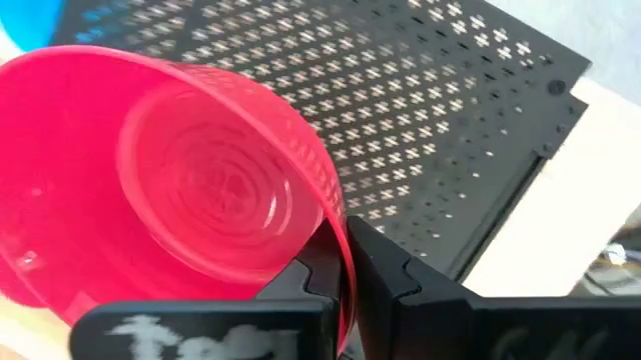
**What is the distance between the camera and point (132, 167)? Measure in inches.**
5.3 inches

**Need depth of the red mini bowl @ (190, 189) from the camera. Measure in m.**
0.141 meters

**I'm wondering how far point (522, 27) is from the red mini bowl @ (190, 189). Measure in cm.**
20.8 centimeters

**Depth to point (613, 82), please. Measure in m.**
0.318 meters

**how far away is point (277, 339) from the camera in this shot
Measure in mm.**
36 millimeters

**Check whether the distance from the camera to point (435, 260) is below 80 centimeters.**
Yes

